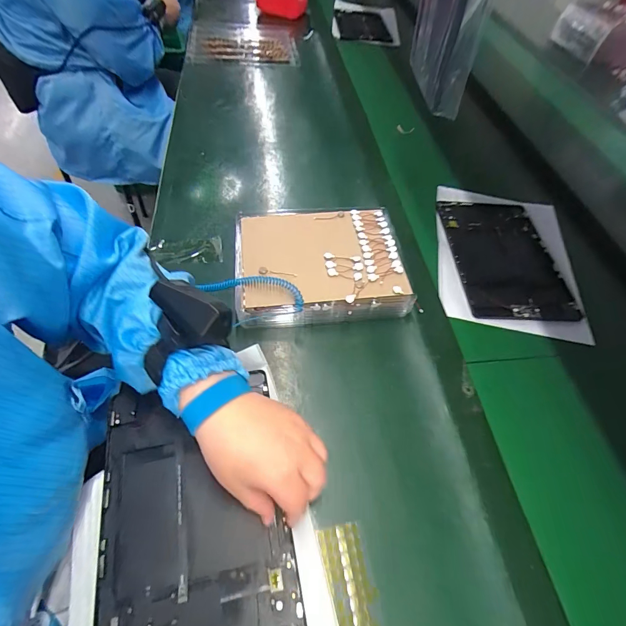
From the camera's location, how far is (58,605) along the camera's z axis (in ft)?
1.010

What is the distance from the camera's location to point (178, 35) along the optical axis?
1332 millimetres

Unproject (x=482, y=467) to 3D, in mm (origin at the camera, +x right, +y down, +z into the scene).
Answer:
(169, 154, 349)

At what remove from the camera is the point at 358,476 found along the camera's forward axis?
1.158ft

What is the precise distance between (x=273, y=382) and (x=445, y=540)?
22.1 cm

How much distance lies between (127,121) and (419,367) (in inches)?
37.24

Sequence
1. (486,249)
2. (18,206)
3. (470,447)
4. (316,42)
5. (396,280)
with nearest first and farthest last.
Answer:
(18,206) → (470,447) → (396,280) → (486,249) → (316,42)

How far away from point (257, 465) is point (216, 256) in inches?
12.77

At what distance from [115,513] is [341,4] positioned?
1512 millimetres

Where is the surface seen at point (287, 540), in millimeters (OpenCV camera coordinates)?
(-22, 197, 304)

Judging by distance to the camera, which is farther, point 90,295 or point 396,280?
point 396,280

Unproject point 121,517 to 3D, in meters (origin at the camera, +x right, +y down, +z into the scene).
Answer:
(-0.165, 0.176, 0.301)

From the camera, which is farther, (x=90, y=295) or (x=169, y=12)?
(x=169, y=12)

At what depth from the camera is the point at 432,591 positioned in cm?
30.3

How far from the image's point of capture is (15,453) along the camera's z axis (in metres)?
0.231

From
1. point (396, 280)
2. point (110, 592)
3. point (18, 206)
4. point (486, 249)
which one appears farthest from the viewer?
point (486, 249)

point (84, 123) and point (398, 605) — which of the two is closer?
point (398, 605)

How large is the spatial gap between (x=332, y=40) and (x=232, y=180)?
80.2 cm

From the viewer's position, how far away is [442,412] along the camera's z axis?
38.2 cm

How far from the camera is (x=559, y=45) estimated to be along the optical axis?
1.046 m

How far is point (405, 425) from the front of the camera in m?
0.374

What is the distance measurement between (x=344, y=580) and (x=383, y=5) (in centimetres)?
145.5

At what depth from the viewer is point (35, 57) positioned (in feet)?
2.562
